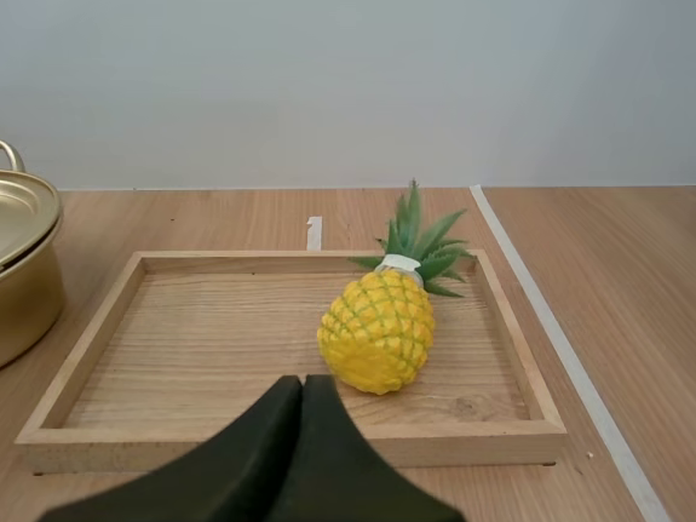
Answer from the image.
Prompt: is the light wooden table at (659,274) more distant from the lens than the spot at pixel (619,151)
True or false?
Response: False.

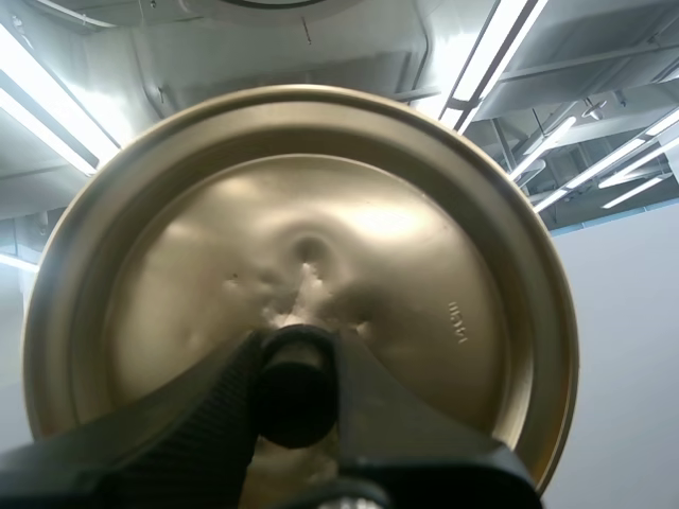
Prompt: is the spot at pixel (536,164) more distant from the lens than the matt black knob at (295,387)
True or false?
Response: True.

